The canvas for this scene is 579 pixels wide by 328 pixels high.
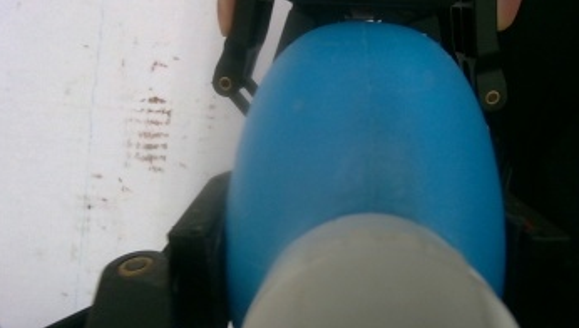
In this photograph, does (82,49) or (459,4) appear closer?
(459,4)

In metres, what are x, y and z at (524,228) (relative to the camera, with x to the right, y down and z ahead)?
(0.048, 0.013, 0.071)

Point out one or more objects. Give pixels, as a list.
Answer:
- pale grey cap [380,303]

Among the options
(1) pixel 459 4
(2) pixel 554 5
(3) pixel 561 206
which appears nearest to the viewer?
(1) pixel 459 4

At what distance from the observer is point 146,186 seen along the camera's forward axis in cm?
36.2

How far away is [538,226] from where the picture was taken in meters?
0.07

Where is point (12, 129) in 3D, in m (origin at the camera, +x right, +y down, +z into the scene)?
(-0.271, -0.033, 0.371)

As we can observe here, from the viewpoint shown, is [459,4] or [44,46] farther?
[44,46]

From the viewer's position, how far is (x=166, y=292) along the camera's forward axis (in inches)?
2.52

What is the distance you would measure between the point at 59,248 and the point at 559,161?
0.51 m

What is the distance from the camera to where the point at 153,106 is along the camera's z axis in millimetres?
358

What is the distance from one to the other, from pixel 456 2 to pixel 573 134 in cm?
32.0

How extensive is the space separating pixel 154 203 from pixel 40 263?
0.13 meters

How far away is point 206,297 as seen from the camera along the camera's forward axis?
0.242ft

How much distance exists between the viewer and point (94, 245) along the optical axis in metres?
0.37

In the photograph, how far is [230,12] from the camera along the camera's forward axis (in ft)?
0.43

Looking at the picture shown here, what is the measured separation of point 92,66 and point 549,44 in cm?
46.1

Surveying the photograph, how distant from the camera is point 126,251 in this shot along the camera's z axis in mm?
367
